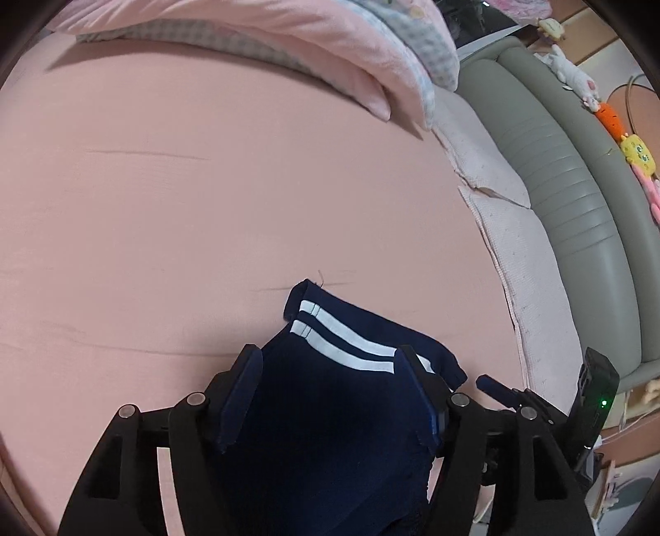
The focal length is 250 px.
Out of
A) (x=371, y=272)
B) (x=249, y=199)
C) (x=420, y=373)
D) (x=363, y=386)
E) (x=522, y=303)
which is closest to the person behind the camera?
(x=420, y=373)

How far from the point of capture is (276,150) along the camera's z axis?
0.29m

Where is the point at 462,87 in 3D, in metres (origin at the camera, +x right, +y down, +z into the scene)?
(0.667, -0.954, 0.835)

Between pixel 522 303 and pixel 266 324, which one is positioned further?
pixel 522 303

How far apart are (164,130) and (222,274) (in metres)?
0.20

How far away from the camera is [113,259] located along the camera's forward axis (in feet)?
0.52

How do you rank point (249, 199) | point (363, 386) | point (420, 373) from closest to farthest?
point (420, 373), point (363, 386), point (249, 199)

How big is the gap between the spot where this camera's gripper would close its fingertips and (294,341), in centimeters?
6.7

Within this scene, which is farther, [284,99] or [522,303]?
[522,303]

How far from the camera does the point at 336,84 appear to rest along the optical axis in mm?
401

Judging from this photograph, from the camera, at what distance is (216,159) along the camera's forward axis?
0.24m

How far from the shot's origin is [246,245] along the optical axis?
0.742ft

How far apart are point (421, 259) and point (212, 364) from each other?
0.29 m

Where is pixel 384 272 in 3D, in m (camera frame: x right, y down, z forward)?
(0.069, -0.011, 0.299)

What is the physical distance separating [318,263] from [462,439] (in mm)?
218

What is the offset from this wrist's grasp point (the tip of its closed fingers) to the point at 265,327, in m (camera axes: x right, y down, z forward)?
(-0.052, 0.005, 0.079)

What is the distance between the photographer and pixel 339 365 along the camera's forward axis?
210 millimetres

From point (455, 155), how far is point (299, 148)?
49.5 centimetres

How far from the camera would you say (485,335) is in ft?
1.22

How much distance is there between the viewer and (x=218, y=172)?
0.776 ft

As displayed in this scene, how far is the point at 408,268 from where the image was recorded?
322mm

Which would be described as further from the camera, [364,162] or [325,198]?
[364,162]

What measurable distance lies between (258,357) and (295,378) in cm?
8.5

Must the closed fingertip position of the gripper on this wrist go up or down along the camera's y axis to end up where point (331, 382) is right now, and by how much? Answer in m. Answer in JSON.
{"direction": "down", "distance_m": 0.049}

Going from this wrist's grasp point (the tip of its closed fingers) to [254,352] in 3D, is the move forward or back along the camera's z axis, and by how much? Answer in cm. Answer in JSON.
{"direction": "back", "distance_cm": 2.2}

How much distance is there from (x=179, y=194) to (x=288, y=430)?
0.764 ft

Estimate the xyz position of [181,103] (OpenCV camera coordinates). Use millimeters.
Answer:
(-199, -244, 240)
